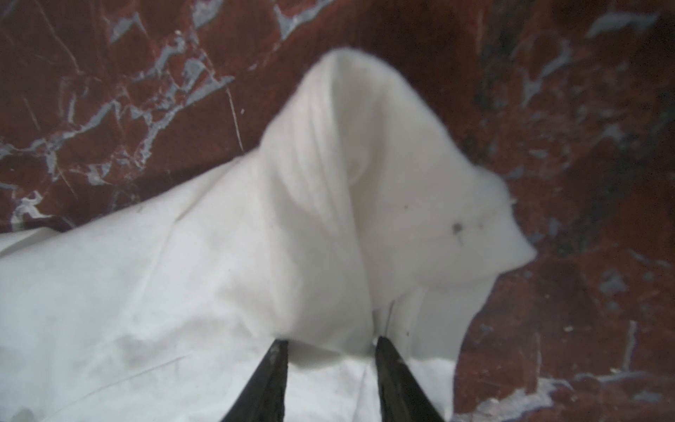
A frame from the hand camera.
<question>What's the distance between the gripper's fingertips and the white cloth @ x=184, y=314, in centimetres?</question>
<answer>6.0 cm in a straight line.</answer>
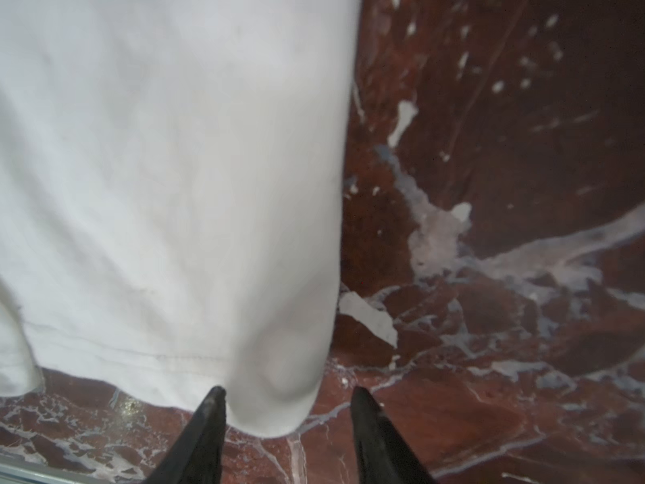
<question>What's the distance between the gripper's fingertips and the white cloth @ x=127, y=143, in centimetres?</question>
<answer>9.0 cm in a straight line.</answer>
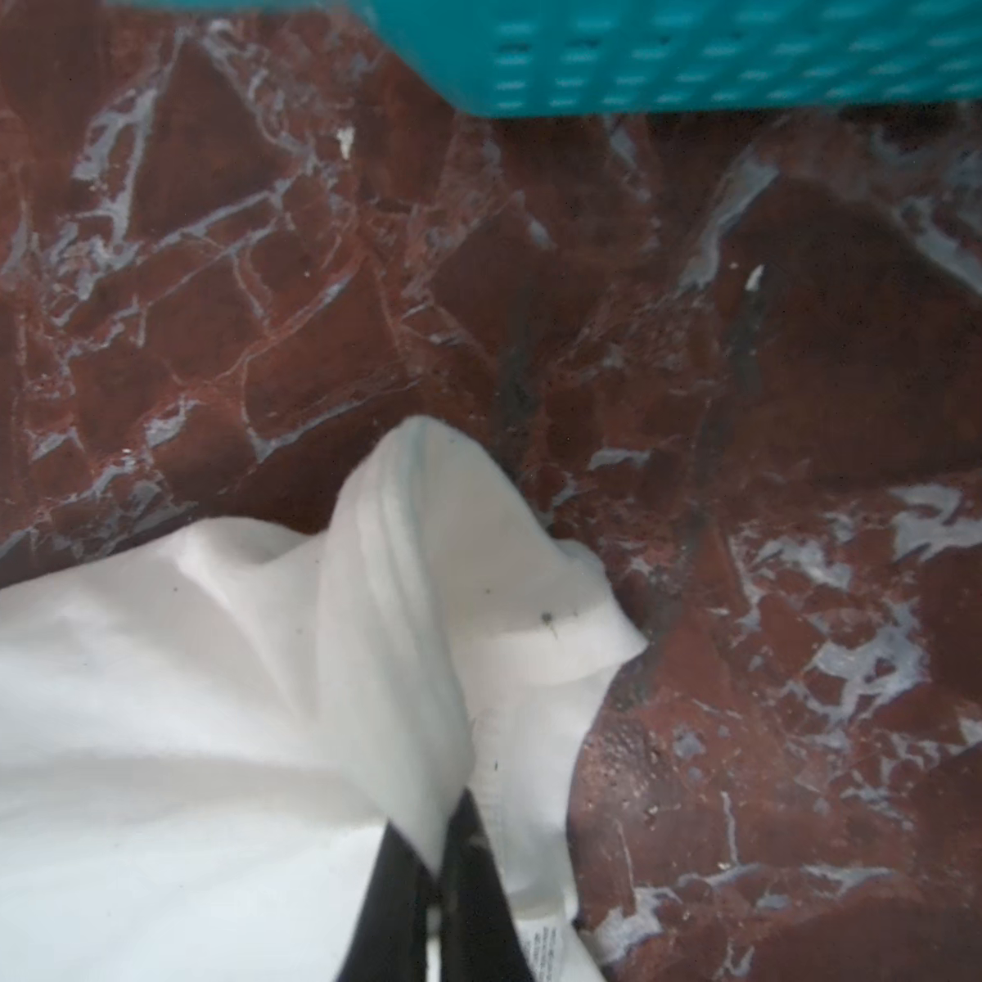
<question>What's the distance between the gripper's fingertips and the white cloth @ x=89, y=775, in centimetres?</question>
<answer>10.8 cm in a straight line.</answer>
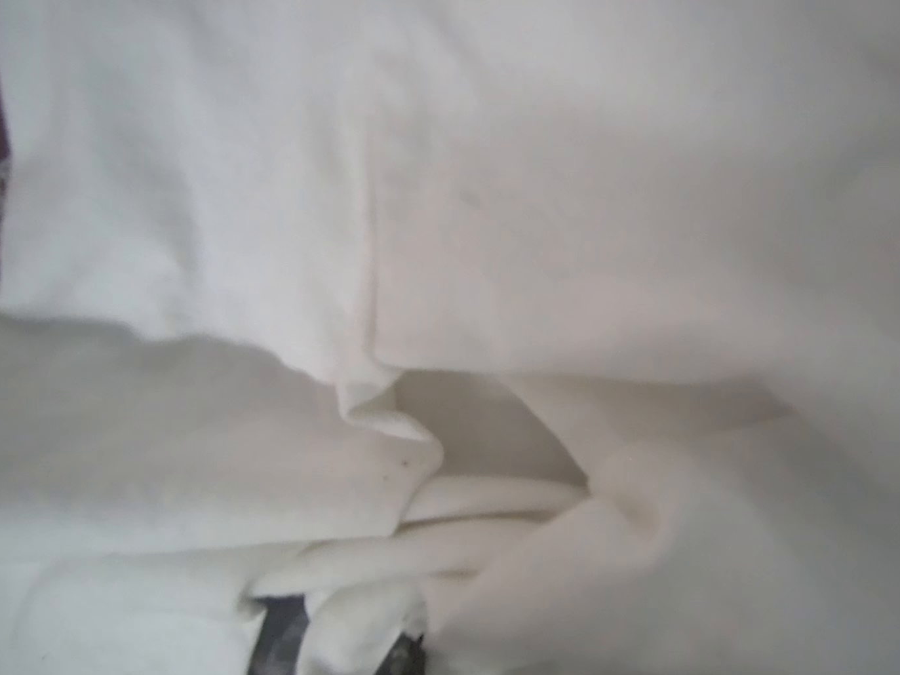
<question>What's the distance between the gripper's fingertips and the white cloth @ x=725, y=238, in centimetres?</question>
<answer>8.7 cm in a straight line.</answer>
